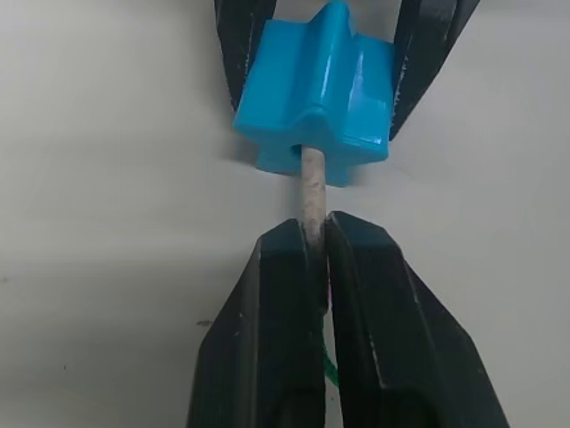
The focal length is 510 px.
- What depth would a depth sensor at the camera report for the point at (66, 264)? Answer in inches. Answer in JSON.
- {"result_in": 4.4}
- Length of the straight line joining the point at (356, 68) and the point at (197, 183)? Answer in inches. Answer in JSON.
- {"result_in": 1.8}
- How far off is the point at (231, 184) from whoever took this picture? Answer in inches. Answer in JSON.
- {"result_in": 4.7}
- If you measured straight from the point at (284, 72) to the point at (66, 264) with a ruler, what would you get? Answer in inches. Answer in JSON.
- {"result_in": 2.5}
